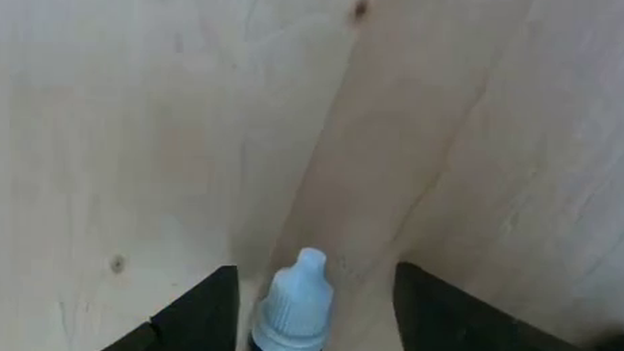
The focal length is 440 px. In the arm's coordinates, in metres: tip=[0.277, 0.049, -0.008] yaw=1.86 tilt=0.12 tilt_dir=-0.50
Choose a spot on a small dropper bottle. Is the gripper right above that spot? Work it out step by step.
Small dropper bottle: pixel (286, 342)
Where the gripper would land: (313, 280)
Gap right in the image ≈ -0.006 m
Gap up in the image ≈ -0.002 m
Image right, in the arm's axes = (cos(yaw), sin(yaw)) = (cos(1.86), sin(1.86)) = (-0.285, 0.958)
Image up, in the arm's axes = (-sin(yaw), cos(yaw)) = (-0.958, -0.285)
Move = gap right * image right + gap up * image up = -0.006 * (-0.285, 0.958) + (-0.002) * (-0.958, -0.285) = (0.004, -0.005) m
New position = tip + move = (0.277, 0.049) + (0.004, -0.005) = (0.281, 0.044) m
Length of the move = sqrt(0.004^2 + (-0.005)^2) = 0.006 m
Lined up (within 0.02 m)? 0.006 < 0.02, so yes
